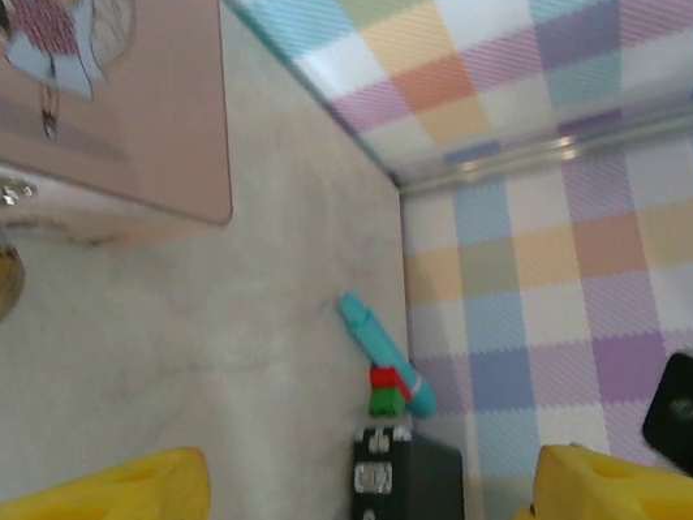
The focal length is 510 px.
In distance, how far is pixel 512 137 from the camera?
780mm

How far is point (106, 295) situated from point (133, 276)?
0.025 metres

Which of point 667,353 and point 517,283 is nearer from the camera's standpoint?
point 667,353

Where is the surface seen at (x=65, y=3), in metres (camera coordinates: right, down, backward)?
(-0.119, -0.109, -0.224)

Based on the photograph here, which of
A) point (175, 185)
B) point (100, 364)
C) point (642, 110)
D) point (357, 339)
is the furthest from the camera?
point (642, 110)

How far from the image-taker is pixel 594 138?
0.749 metres

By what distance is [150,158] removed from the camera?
9.88 inches

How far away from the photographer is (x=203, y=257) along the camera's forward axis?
0.398 meters

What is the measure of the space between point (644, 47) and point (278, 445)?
61.0 centimetres

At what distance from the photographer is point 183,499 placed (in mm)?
81

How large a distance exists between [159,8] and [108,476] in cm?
26.4

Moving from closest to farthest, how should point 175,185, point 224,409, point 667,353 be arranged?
point 175,185
point 224,409
point 667,353

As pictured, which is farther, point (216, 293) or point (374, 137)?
point (374, 137)

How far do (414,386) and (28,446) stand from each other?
46.7 centimetres

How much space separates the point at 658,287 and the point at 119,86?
695mm

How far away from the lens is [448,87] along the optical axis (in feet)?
2.182

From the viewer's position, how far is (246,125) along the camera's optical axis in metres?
0.485

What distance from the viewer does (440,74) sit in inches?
25.30

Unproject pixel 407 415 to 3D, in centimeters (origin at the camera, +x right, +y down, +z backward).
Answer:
(8.1, 20.7, -67.2)

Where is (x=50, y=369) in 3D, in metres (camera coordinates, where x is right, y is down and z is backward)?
(-0.158, 0.059, -0.275)

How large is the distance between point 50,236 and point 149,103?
0.290 ft

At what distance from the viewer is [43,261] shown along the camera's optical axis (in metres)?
0.284

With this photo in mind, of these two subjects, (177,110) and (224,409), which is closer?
(177,110)
